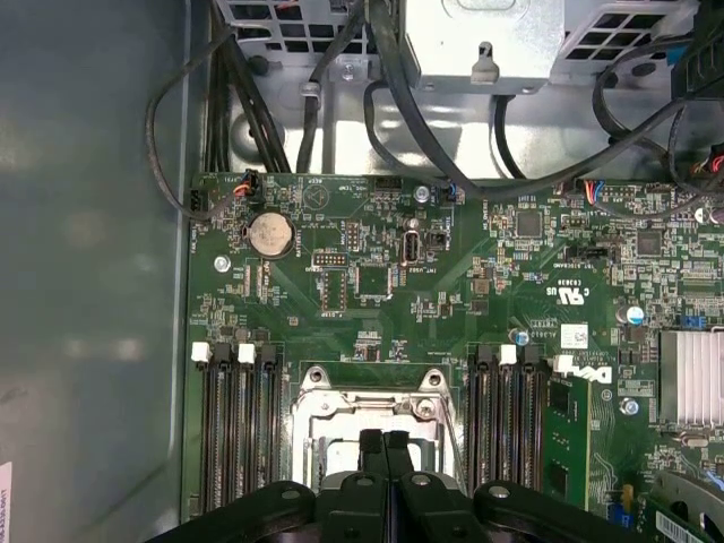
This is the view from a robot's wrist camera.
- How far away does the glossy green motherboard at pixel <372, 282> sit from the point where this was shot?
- It's about 21.4 centimeters away.
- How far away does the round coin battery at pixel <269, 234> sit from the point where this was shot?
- It's about 20.8 centimeters away.
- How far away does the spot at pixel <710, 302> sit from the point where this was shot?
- It's about 21.2 centimeters away.
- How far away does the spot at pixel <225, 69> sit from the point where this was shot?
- It's about 22.8 centimeters away.
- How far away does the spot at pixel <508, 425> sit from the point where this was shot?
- It's about 20.8 centimeters away.
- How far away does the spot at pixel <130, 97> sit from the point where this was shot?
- It's about 16.3 centimeters away.
